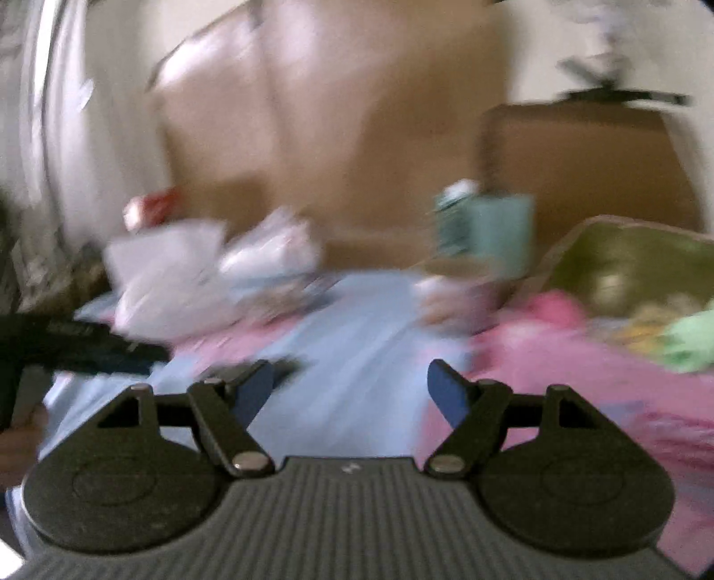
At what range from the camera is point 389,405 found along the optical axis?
0.222 metres

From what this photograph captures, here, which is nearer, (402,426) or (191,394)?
(191,394)

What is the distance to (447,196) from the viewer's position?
0.412m

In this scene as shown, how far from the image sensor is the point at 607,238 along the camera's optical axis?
1.077 ft

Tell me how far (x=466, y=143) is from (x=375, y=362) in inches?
13.47

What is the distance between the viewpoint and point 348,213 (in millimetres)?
556

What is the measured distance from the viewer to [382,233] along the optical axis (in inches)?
21.34

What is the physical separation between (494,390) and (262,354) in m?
0.267

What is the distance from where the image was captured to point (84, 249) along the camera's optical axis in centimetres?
67.8

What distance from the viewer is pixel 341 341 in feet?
1.047

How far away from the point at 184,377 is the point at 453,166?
17.49 inches

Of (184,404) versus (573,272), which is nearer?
(184,404)

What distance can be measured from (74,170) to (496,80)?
3.448 ft

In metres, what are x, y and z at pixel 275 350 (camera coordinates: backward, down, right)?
(-0.321, 0.064, -0.073)

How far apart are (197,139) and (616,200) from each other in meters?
0.792

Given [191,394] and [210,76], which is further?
[210,76]

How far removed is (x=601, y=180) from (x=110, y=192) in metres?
1.044

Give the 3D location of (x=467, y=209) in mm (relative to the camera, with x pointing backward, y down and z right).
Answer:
(-404, -99, 153)

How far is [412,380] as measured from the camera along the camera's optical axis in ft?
0.796

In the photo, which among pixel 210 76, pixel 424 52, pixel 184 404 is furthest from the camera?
pixel 210 76

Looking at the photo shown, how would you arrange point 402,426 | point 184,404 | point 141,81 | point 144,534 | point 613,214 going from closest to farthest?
point 144,534
point 184,404
point 402,426
point 613,214
point 141,81

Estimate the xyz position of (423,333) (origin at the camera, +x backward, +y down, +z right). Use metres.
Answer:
(-0.308, 0.045, 0.070)

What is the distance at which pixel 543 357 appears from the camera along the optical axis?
160mm
